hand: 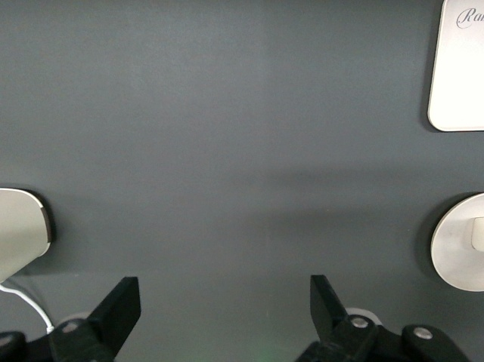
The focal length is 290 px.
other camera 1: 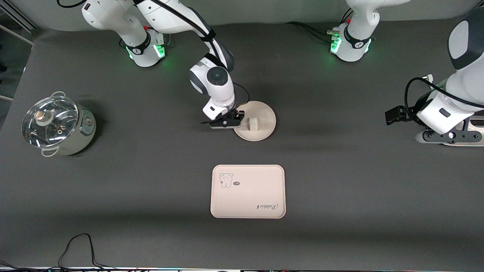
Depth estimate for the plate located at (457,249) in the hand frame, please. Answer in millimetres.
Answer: 545 mm
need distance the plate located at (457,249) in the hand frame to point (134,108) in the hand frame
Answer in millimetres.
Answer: 637 mm
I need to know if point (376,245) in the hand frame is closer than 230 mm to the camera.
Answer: no
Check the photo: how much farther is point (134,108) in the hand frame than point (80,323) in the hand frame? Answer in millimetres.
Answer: 380 mm
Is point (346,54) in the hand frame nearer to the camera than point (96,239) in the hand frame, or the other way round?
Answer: point (346,54) in the hand frame
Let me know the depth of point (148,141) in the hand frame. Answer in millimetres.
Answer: 505 mm
